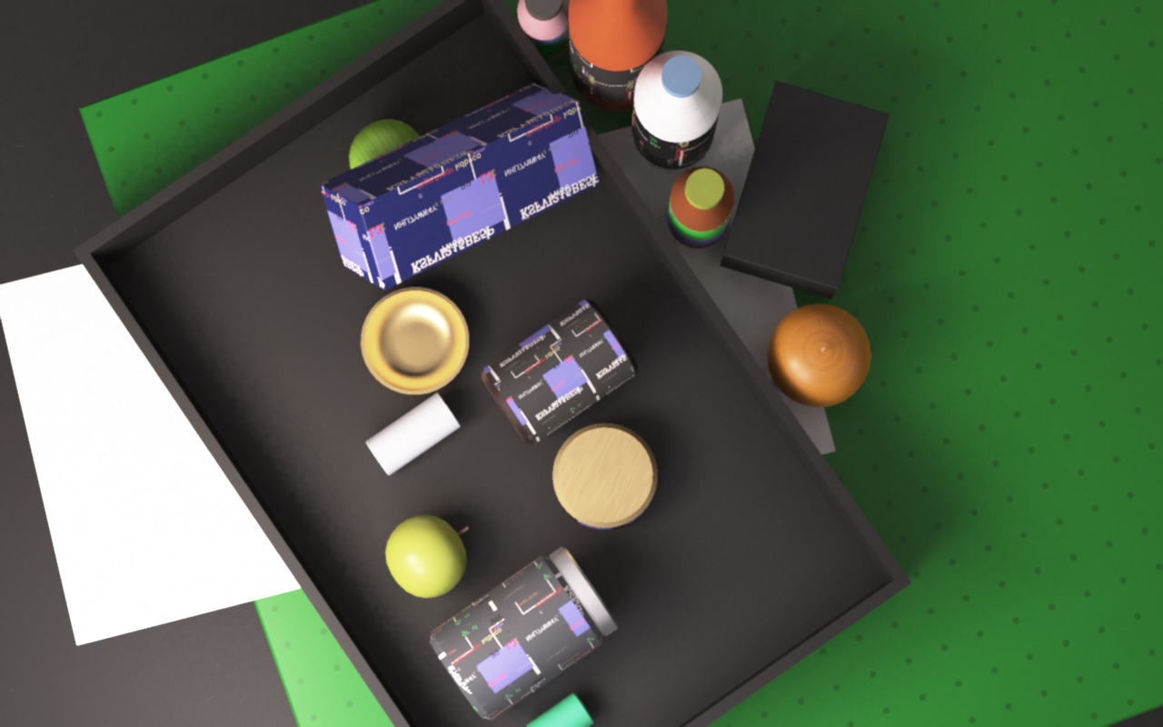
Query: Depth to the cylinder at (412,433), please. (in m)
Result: Roughly 2.12 m
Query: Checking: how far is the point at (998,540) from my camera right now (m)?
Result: Roughly 2.15 m
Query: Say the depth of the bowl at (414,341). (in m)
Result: Roughly 2.16 m
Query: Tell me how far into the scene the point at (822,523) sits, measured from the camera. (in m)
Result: Roughly 2.15 m
